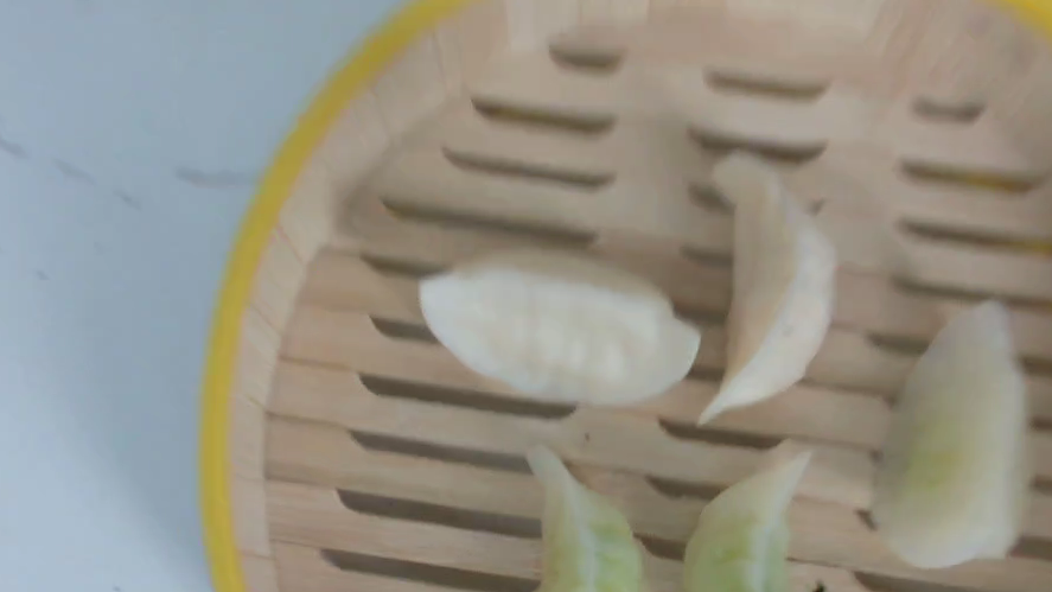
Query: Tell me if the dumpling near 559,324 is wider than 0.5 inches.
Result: yes
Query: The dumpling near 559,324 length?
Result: My estimate is 2.4 inches.
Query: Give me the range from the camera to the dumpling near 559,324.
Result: About 9.3 inches from the camera.
